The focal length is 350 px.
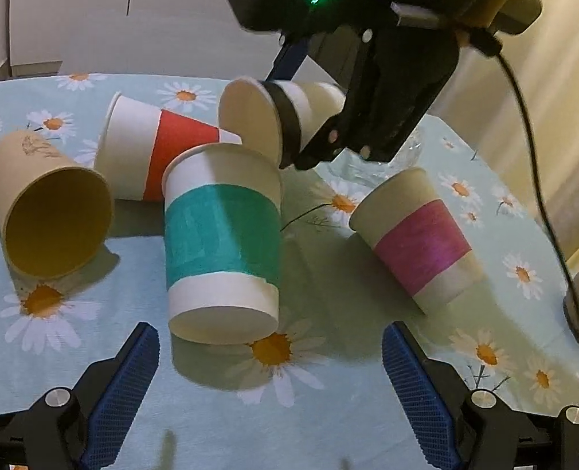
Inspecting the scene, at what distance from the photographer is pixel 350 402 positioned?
18.1 centimetres

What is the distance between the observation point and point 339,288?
0.781 ft

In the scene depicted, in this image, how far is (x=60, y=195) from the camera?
183 millimetres

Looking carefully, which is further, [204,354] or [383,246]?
[383,246]

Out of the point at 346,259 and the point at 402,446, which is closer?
the point at 402,446

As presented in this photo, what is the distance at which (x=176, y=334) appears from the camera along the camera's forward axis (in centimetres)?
16.5

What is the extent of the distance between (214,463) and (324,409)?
0.216 feet

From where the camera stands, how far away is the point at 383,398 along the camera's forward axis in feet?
0.62

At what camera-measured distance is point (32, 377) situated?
0.13 metres

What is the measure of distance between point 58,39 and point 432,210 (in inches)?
58.09

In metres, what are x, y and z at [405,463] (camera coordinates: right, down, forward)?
(0.067, 0.128, 0.161)

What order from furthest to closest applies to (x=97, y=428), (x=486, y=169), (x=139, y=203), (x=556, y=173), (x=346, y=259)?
1. (x=556, y=173)
2. (x=486, y=169)
3. (x=346, y=259)
4. (x=139, y=203)
5. (x=97, y=428)

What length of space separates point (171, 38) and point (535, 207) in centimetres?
95.0

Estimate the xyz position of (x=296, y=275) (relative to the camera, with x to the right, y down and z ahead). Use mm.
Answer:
(5, 27, 234)

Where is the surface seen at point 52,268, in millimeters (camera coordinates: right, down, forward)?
(-134, 19, 168)

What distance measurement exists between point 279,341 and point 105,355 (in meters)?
0.10

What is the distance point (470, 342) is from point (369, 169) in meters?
0.20

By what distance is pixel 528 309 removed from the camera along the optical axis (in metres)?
0.29

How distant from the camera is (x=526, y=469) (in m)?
0.17

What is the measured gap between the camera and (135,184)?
0.652 feet

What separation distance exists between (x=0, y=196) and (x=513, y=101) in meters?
1.11

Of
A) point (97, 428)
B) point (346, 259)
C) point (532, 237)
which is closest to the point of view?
point (97, 428)
